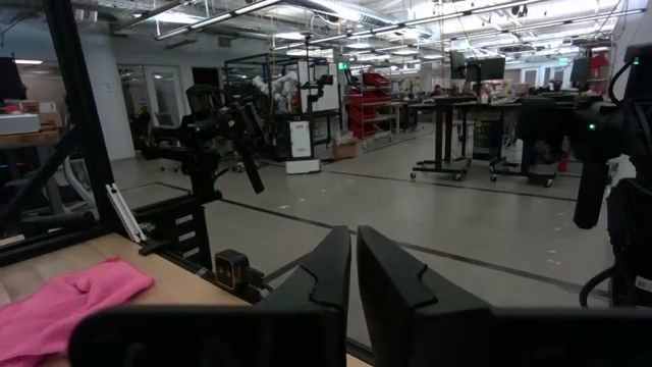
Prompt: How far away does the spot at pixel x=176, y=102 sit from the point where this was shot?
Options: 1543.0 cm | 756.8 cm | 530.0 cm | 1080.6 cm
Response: 530.0 cm

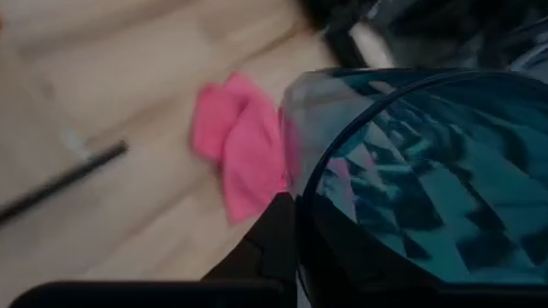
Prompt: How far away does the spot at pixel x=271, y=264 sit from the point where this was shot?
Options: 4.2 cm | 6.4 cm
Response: 6.4 cm

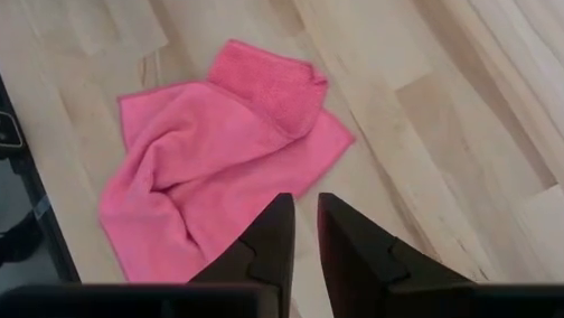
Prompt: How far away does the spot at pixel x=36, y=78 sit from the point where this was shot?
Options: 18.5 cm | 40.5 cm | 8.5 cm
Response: 40.5 cm

